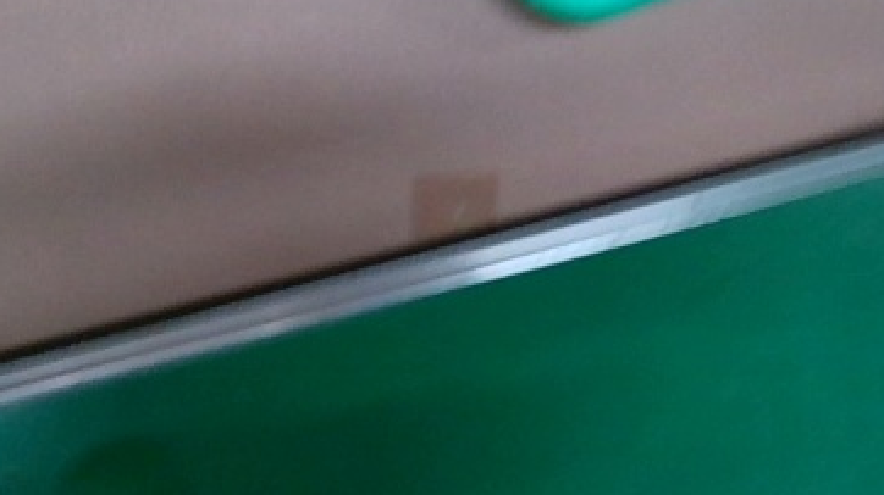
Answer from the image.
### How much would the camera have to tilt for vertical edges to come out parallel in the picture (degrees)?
Roughly 72 deg.

